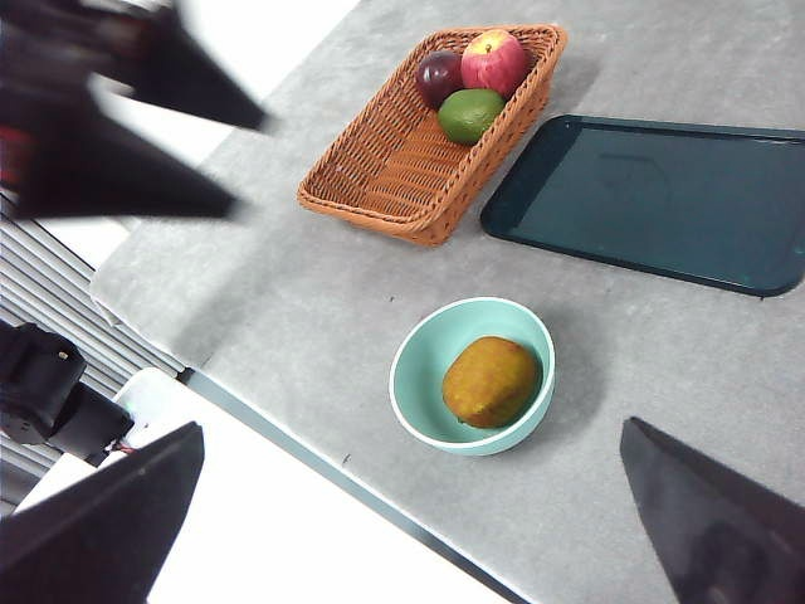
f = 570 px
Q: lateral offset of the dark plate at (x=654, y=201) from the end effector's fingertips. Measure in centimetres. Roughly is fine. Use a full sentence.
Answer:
The lateral shift required before the jaws line up with the dark plate at (x=654, y=201) is 20 cm right.
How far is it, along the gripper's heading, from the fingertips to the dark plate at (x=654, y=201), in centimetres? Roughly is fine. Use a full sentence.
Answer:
The approach-axis offset between the TCP and the dark plate at (x=654, y=201) is 38 cm.
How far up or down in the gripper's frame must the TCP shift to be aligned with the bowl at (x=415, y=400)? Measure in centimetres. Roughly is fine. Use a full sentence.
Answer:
The gripper's vertical error to the bowl at (x=415, y=400), expressed in its own frame, is 15 cm down.
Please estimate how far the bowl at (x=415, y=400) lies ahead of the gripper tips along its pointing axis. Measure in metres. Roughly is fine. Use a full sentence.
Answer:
Counting only the direction the gripper points, the bowl at (x=415, y=400) is ahead of the jaw tips by 0.26 m.
